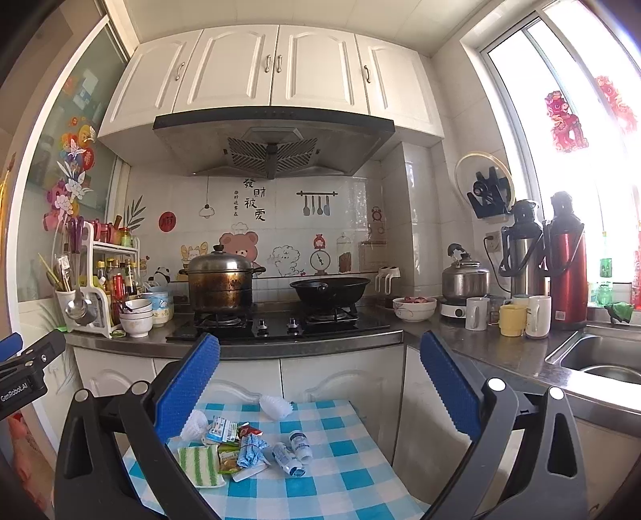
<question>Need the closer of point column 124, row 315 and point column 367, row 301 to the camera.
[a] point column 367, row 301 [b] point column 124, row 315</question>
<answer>b</answer>
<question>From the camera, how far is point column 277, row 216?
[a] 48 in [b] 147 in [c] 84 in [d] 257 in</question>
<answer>a</answer>
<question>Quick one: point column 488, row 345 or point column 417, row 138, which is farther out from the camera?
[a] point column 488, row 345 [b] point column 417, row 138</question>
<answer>b</answer>
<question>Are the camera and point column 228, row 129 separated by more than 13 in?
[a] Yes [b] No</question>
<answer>a</answer>
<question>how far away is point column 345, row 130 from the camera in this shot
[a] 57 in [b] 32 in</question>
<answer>b</answer>
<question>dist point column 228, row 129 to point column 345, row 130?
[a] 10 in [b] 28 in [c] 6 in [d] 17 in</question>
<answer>d</answer>
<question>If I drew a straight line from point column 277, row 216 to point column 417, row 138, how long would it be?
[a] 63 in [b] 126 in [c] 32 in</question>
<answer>c</answer>
